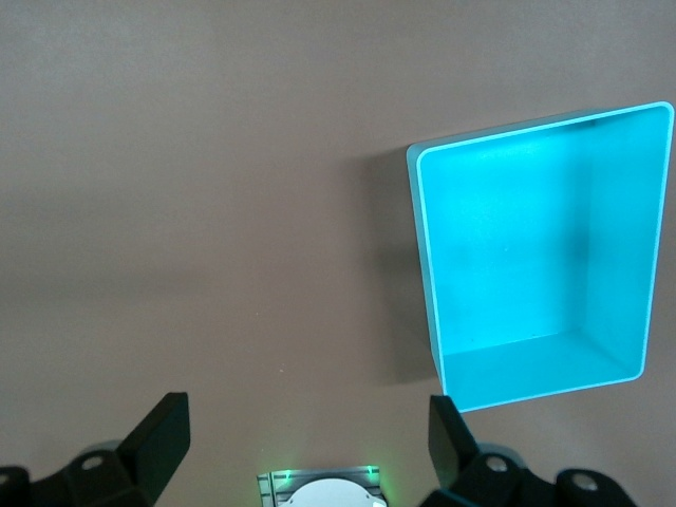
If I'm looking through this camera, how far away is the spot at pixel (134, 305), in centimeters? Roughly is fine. 53 centimeters
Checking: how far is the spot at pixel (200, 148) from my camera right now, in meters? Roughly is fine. 0.46 meters
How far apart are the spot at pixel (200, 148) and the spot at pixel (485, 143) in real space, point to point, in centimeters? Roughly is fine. 33 centimeters
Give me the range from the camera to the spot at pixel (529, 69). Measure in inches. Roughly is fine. 18 inches
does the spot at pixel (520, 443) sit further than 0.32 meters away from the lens yes
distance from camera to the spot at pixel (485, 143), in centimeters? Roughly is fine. 48 centimeters
